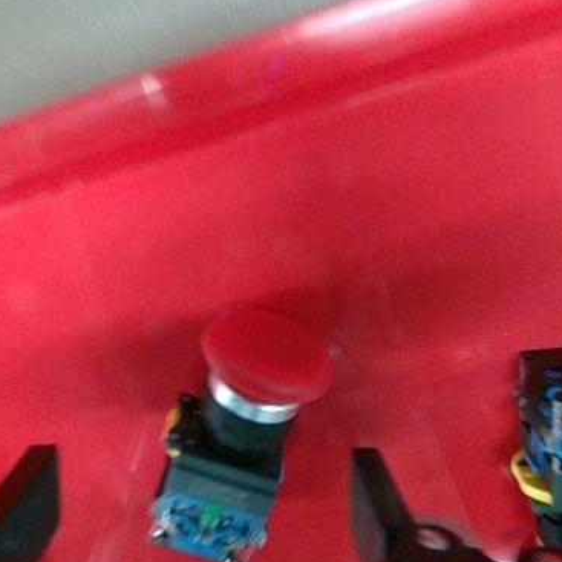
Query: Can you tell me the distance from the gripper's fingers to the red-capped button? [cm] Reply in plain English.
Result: Approximately 3.6 cm.
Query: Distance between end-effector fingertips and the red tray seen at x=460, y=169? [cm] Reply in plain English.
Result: approx 10.9 cm
